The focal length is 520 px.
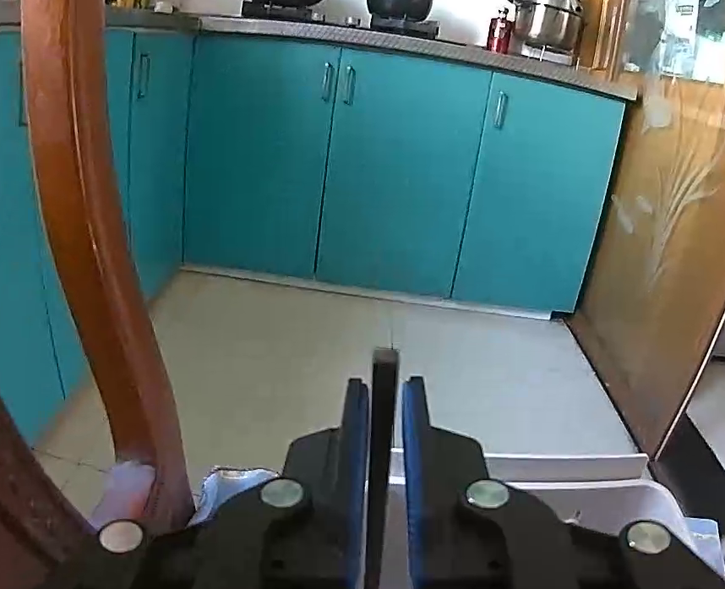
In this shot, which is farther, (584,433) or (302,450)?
(584,433)

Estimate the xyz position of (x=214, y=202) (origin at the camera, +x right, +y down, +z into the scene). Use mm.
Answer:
(-451, -276, 1511)

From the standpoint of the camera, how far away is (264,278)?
63.89 inches

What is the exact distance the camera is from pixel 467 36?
1.698 metres

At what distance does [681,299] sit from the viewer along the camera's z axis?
103.9 cm

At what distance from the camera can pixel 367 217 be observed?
4.978 feet

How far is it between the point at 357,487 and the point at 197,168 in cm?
152.2

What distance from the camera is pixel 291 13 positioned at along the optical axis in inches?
56.34

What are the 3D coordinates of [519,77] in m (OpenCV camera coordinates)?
(0.434, -0.603, 1.308)

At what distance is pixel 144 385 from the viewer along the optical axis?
26.0 cm

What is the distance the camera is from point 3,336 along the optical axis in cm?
70.3

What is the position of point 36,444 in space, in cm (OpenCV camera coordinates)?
(-65.0, 30.4, 85.8)

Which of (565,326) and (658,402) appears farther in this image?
(565,326)

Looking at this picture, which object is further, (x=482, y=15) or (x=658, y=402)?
(x=482, y=15)

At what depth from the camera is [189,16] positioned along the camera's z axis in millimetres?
1210

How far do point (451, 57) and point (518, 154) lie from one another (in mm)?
339

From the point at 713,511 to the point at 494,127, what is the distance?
3.803 ft

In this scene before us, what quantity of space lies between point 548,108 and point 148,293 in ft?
4.057

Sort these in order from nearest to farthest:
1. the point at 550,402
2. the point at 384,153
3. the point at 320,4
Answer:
1. the point at 550,402
2. the point at 384,153
3. the point at 320,4

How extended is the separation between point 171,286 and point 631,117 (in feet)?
4.907

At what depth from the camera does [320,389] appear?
1.203 metres

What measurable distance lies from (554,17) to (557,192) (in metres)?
0.660

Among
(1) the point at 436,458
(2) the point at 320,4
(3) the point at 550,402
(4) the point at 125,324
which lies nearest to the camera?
(1) the point at 436,458
